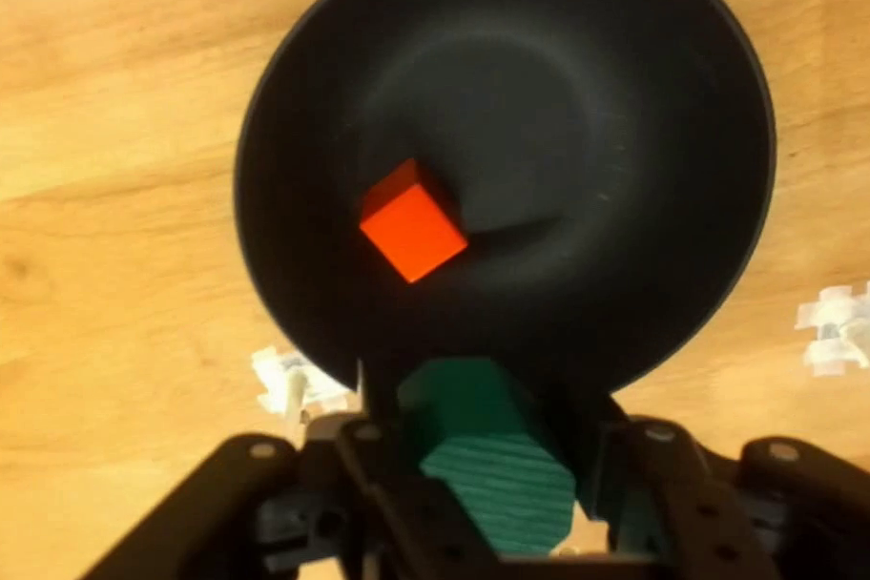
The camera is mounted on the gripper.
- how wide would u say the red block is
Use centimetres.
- Roughly 3.0 cm.
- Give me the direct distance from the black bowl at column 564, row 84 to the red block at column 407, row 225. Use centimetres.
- Roughly 7.9 cm.
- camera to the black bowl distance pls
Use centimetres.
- Roughly 26.3 cm.
